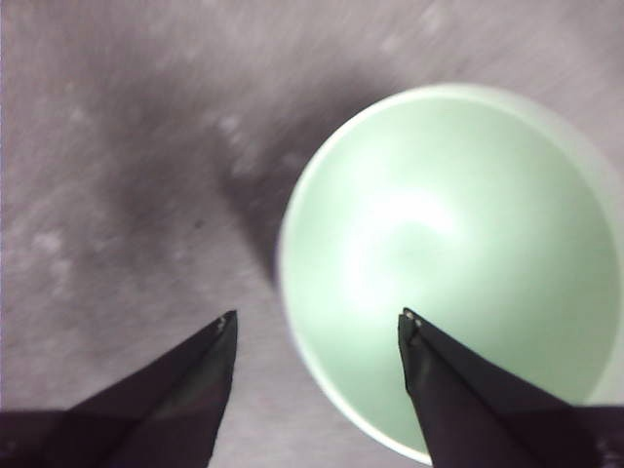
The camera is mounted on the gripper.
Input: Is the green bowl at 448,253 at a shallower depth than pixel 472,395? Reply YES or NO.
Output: NO.
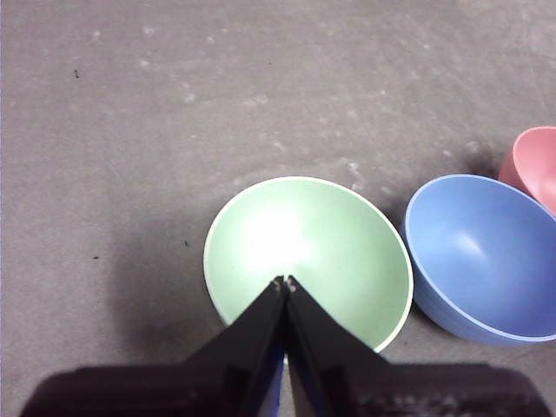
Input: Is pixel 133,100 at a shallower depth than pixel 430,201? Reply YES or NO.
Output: NO.
